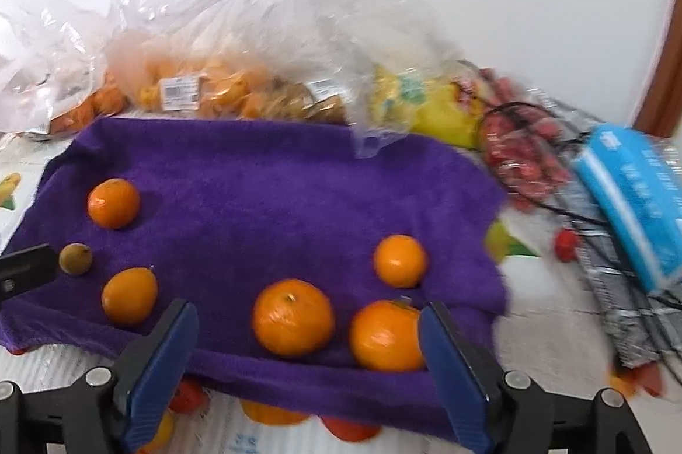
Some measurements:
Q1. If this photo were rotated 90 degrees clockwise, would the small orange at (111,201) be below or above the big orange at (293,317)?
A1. above

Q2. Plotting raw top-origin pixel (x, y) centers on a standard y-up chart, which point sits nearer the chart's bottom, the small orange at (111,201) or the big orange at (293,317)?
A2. the small orange

